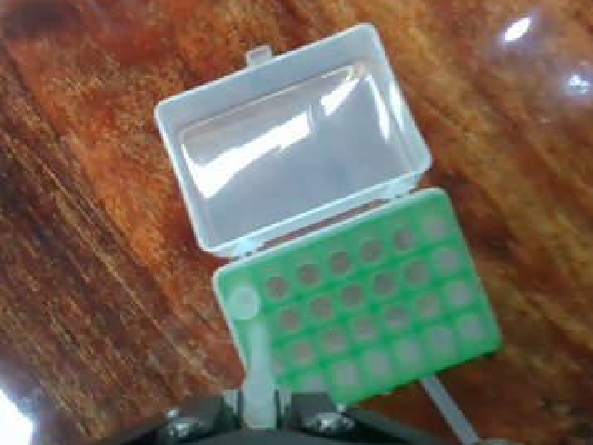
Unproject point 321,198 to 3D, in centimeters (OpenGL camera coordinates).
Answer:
(1.6, 1.6, -48.2)

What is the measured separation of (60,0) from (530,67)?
31.2cm

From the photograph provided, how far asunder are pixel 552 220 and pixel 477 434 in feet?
0.492

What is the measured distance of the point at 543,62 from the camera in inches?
19.63

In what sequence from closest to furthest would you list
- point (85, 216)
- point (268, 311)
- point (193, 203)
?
point (268, 311)
point (193, 203)
point (85, 216)

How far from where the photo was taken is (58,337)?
1.616 feet

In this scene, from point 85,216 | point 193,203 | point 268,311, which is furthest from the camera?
point 85,216

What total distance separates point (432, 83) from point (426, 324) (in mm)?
193

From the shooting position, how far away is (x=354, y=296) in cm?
36.3

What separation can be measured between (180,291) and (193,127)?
0.357 ft

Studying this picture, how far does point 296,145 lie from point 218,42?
0.086m

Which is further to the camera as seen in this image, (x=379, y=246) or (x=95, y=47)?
(x=95, y=47)

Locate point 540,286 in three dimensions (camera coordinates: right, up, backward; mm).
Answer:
(161, -42, -505)

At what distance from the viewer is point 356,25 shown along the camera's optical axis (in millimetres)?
460

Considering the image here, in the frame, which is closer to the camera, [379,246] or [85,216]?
[379,246]

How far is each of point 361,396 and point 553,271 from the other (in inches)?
7.94

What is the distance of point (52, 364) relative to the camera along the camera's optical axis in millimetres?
493

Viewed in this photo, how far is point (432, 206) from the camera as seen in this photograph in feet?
1.195

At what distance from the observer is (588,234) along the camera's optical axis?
0.505 meters

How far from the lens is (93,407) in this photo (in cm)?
49.6

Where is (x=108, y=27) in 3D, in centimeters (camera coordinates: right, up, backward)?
(-12.3, 12.8, -48.5)

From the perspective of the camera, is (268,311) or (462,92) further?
(462,92)

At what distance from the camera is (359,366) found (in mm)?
366
